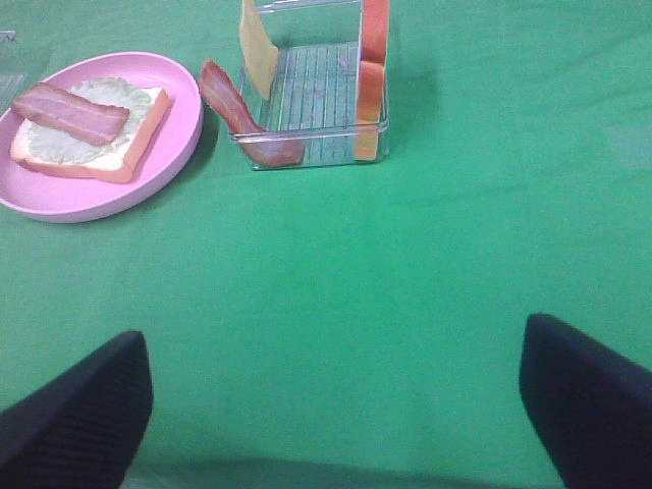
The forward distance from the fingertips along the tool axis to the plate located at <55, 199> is 33.2cm.
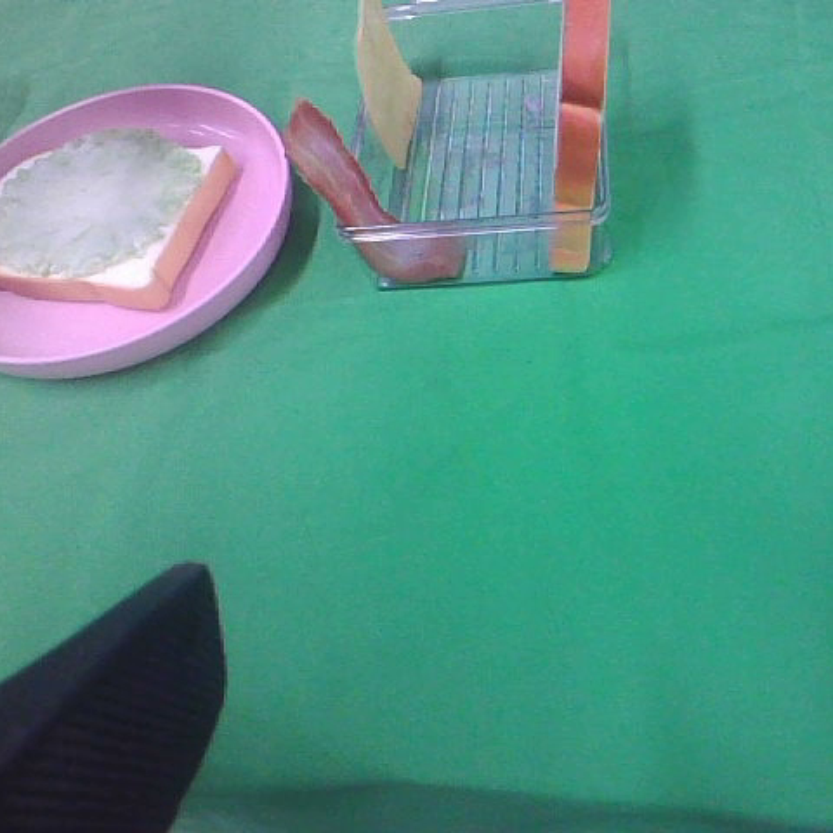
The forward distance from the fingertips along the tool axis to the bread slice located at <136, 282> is 32.6cm.
